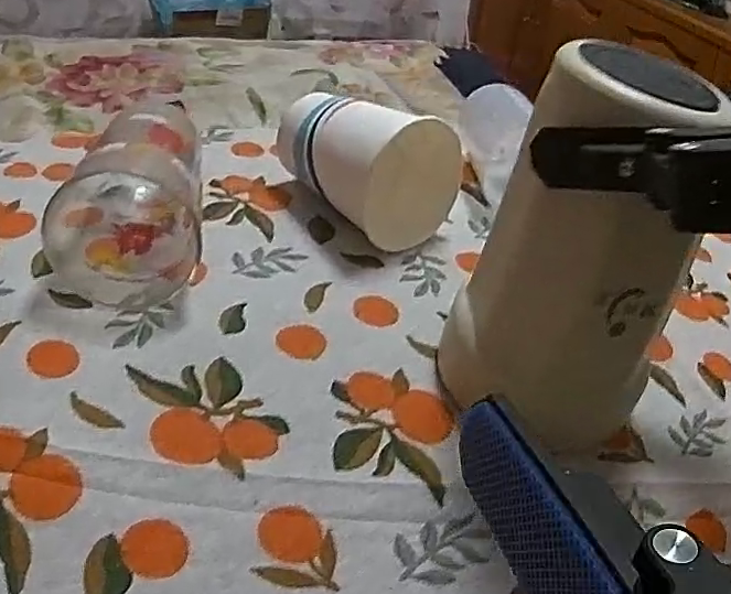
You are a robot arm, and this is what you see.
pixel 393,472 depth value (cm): 23
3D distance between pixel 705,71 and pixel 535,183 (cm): 155
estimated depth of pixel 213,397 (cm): 25
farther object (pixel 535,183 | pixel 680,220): pixel 535,183
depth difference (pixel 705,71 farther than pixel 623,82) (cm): 126
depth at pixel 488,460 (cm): 11
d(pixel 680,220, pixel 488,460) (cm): 8
